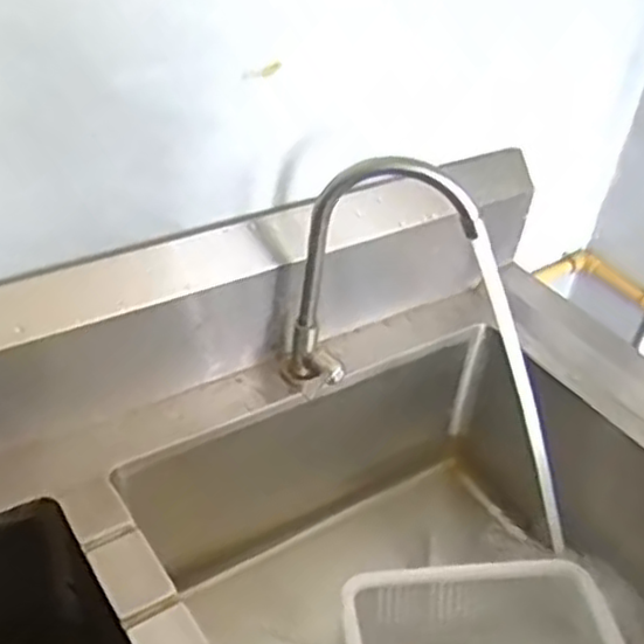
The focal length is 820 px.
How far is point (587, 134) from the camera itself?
119.9 centimetres

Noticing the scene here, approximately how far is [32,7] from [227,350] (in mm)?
385

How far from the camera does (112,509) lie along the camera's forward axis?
729mm

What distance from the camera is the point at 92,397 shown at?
0.830 m

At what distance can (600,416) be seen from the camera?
899mm

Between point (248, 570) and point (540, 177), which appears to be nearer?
point (248, 570)

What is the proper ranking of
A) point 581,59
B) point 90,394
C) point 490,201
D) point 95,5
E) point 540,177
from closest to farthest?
point 95,5, point 90,394, point 490,201, point 581,59, point 540,177

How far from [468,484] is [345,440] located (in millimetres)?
176

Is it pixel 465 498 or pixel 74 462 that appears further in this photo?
pixel 465 498

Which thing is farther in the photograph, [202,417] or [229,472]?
[229,472]

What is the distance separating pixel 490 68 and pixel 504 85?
0.118 feet

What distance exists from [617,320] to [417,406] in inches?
13.60

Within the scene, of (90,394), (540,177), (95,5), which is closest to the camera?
(95,5)

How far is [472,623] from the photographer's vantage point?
898 mm

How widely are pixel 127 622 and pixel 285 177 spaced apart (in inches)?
17.76

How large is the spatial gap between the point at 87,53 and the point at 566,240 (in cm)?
79.3

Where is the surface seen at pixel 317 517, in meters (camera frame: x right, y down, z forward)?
(-0.007, 0.272, 1.140)

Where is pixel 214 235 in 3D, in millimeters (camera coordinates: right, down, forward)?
(-105, -84, 803)

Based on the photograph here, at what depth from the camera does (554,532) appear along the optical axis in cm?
97.4

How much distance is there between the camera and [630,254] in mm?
1311

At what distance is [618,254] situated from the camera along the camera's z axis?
1330mm

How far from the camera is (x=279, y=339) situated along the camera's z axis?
912 mm

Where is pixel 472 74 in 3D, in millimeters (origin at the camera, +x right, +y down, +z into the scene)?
(237, -390, 1304)
